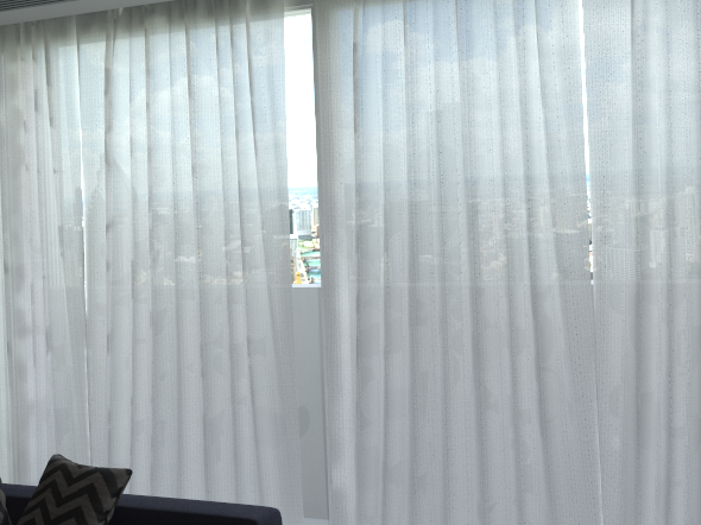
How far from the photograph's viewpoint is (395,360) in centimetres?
424

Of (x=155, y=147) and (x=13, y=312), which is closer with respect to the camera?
(x=155, y=147)

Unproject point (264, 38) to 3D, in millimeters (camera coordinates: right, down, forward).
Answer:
(-370, -963, 4485)

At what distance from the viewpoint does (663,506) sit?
12.4ft

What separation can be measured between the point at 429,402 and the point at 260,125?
138cm

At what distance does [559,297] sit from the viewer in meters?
3.92

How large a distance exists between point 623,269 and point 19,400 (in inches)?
117

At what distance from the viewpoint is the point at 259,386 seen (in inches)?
179

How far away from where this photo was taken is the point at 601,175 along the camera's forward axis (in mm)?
3815

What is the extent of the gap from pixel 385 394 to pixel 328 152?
1.01 meters

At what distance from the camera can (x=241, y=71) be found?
451 cm

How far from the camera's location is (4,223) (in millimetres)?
5108

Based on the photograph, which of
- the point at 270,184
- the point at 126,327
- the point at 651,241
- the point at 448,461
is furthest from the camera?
the point at 126,327

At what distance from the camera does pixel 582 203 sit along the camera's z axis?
12.6ft

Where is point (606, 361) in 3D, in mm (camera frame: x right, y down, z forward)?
(942, 364, 3847)

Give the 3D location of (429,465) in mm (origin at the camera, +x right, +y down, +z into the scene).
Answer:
(315, 801, 4194)

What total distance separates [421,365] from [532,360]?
0.45 metres

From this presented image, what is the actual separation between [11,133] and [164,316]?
1.23 meters

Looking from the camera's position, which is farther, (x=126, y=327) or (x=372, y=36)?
(x=126, y=327)

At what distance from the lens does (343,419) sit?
4358 millimetres

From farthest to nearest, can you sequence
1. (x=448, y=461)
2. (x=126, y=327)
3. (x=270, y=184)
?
(x=126, y=327), (x=270, y=184), (x=448, y=461)

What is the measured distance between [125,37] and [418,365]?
2.07 meters

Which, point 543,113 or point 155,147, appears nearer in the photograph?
point 543,113
